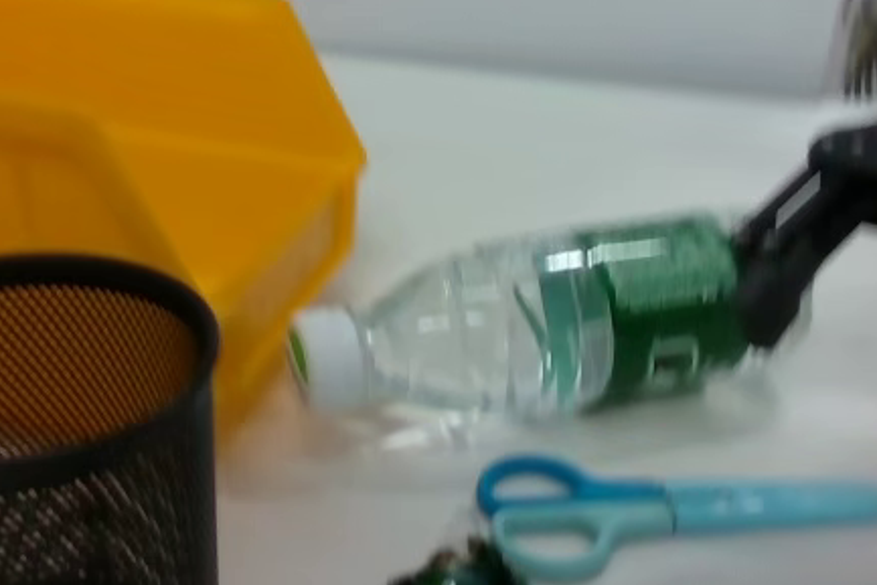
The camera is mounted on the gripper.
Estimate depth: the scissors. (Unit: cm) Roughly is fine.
38 cm
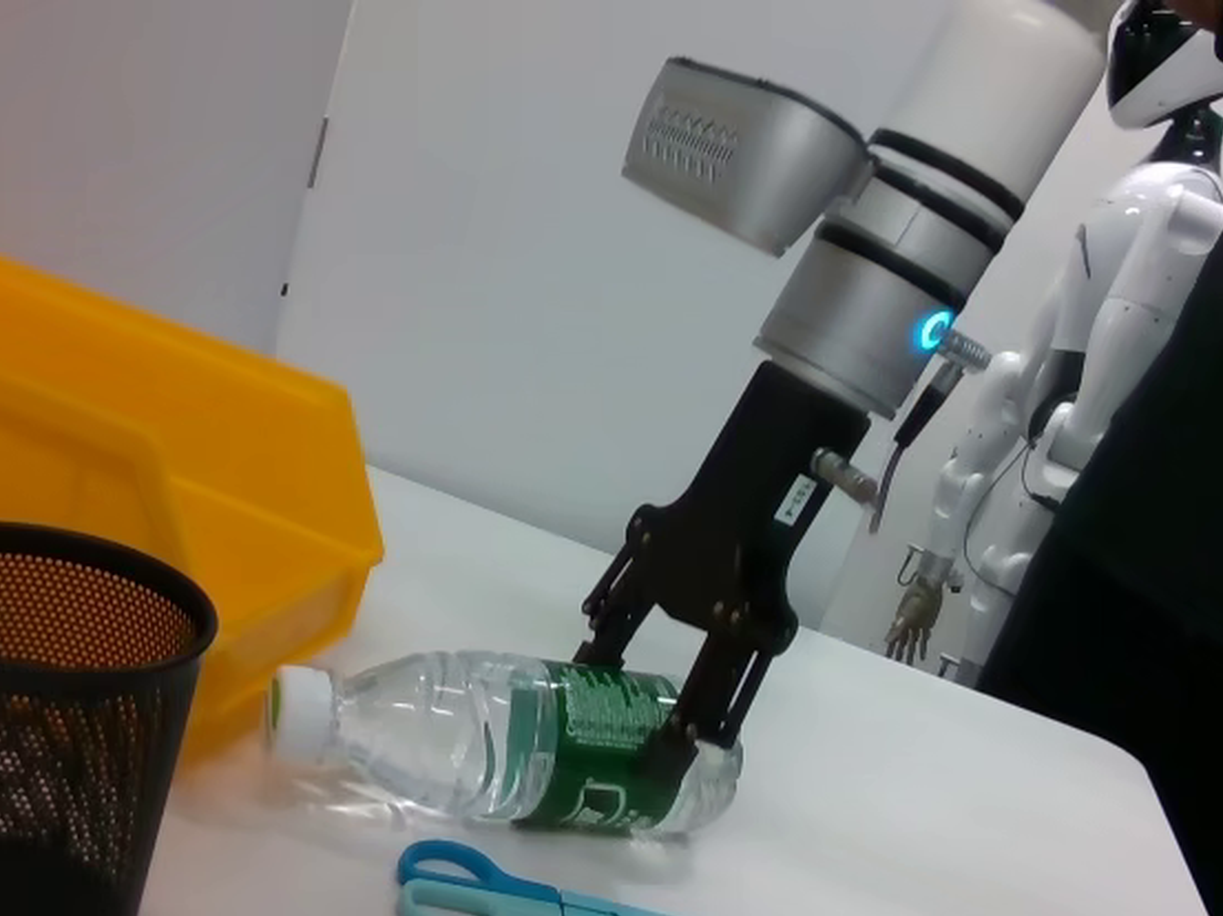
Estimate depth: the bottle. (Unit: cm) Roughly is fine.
48 cm
